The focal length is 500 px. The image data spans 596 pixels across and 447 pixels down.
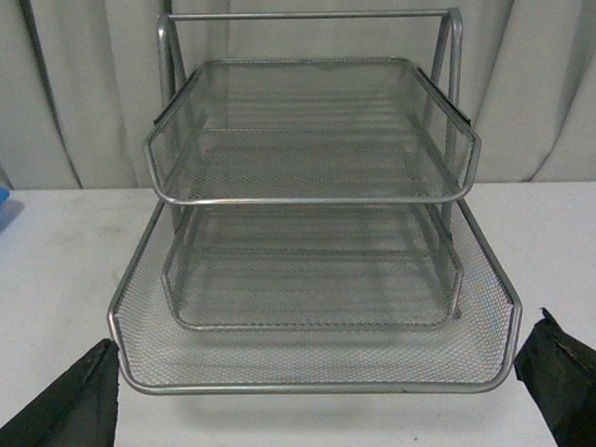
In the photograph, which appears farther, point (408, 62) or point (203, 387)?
point (408, 62)

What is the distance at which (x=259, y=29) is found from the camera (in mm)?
630

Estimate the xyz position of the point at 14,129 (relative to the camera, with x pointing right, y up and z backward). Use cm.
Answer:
(-40.3, 13.3, -68.2)

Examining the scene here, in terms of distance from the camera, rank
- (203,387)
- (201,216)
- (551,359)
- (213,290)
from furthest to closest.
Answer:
(201,216), (213,290), (203,387), (551,359)

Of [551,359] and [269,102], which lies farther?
[269,102]

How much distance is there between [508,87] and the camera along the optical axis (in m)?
0.668

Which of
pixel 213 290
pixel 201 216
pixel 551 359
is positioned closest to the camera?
pixel 551 359

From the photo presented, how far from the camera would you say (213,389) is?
299mm

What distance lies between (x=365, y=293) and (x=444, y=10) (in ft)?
0.942

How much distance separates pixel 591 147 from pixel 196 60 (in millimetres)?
553

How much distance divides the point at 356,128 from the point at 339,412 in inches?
16.24

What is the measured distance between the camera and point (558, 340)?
9.4 cm

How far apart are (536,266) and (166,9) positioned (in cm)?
53.5

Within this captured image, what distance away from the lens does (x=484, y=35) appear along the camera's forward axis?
646 millimetres

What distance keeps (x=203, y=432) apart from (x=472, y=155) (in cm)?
30.2

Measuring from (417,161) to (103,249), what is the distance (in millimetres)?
390

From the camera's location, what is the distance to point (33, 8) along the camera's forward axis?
1.929 ft

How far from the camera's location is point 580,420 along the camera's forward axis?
0.088 metres

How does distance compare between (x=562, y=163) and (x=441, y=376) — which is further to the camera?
(x=562, y=163)

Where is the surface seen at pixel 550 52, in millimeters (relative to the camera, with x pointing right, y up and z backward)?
(312, 213, -642)

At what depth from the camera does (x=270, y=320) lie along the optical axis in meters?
0.493

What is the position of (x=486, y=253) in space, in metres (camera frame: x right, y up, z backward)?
(0.134, -0.021, -0.366)

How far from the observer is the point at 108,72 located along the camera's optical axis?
0.647 meters
